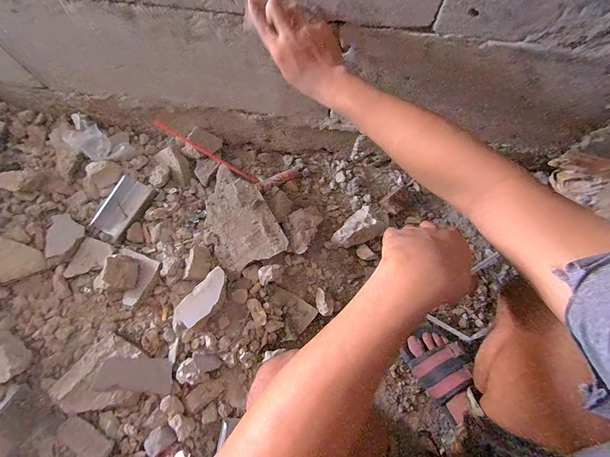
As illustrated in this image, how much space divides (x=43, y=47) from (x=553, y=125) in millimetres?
1006

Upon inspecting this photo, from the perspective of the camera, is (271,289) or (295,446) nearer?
(295,446)

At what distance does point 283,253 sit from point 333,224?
143 millimetres

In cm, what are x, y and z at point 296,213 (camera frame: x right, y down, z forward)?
(-2.1, -3.5, 66.4)

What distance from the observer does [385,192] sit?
71.3cm

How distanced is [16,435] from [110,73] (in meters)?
0.721

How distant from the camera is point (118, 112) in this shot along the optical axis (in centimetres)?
67.9

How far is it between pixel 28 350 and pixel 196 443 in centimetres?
37.6

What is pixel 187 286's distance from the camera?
24.46 inches

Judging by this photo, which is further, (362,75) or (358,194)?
(358,194)

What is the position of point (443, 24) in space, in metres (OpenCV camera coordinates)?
(0.182, -0.267, 0.376)

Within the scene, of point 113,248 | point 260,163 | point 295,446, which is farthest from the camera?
point 260,163

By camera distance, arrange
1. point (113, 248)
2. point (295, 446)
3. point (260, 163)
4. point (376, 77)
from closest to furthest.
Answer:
1. point (295, 446)
2. point (376, 77)
3. point (113, 248)
4. point (260, 163)

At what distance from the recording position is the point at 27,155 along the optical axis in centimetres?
66.8

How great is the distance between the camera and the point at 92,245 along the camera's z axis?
25.07 inches

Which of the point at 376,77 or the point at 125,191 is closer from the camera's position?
the point at 376,77

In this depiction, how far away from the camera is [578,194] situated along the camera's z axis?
23.91 inches

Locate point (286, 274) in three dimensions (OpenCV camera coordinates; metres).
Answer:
(-0.042, 0.102, 0.642)

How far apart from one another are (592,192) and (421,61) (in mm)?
486

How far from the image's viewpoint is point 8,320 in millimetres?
577

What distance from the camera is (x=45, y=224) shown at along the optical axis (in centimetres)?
65.2

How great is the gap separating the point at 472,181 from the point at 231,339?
52.7 centimetres

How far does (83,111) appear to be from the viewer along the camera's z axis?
65.5cm
